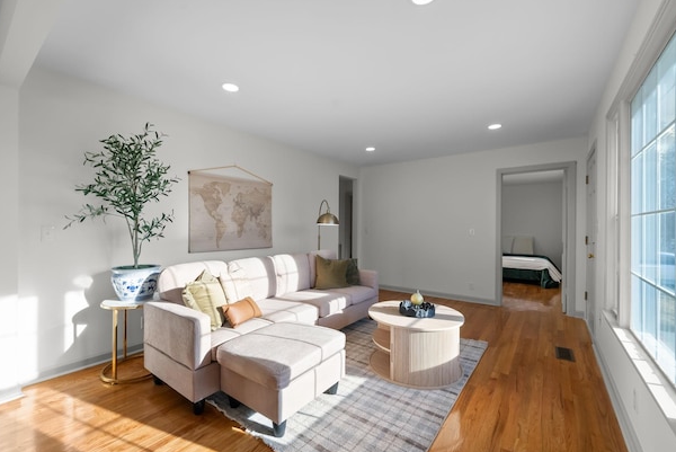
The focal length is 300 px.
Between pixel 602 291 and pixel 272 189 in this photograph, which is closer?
pixel 602 291

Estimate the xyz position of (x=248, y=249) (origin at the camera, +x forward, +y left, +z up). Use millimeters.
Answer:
(3863, 1178, -312)

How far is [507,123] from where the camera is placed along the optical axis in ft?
11.8

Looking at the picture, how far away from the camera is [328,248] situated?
17.6ft

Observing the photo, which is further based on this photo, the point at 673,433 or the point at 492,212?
the point at 492,212

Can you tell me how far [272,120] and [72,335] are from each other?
9.05ft

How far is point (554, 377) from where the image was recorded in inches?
99.5

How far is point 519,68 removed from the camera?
7.71 feet

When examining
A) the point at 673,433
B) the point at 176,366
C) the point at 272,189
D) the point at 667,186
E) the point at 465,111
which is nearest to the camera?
the point at 673,433

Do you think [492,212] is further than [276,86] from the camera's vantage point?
Yes

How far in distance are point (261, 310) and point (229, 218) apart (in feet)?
4.47

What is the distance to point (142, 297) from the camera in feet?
7.93

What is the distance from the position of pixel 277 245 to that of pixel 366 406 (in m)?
2.69

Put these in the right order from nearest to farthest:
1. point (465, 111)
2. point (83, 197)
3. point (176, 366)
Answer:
point (176, 366) < point (83, 197) < point (465, 111)

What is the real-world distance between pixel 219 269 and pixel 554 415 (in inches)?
112

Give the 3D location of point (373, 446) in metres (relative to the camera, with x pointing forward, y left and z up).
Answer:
(1.69, -0.20, -1.25)

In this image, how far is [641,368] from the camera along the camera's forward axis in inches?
65.2

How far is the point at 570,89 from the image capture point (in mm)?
2742

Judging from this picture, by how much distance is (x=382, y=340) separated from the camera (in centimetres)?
278

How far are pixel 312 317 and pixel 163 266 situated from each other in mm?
1601

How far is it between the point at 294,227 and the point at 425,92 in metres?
2.68

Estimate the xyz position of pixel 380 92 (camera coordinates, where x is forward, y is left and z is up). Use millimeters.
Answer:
(2763, -378, 1215)

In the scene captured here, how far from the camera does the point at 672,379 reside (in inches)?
57.4
